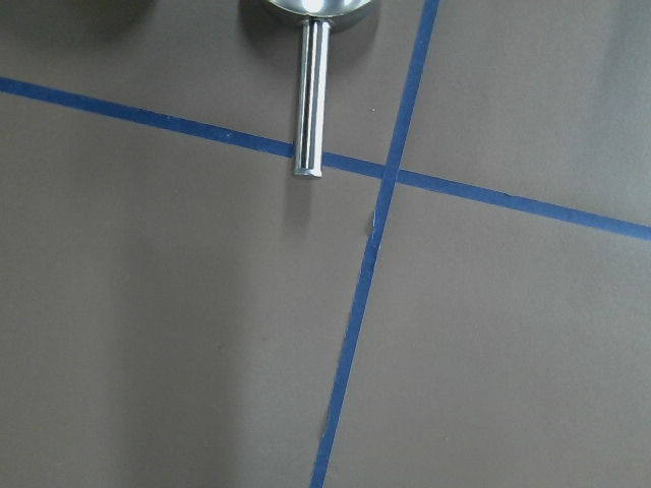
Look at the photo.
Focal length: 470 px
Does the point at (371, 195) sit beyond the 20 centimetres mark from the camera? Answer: yes
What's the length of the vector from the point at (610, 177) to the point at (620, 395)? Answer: 16.8 centimetres
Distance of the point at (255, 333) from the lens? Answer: 34.5 centimetres
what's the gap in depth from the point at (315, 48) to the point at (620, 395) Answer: 7.7 centimetres
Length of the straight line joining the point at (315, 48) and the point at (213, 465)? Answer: 30.2 centimetres
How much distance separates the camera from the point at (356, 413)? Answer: 35.3 centimetres
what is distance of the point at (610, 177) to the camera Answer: 34.6 centimetres
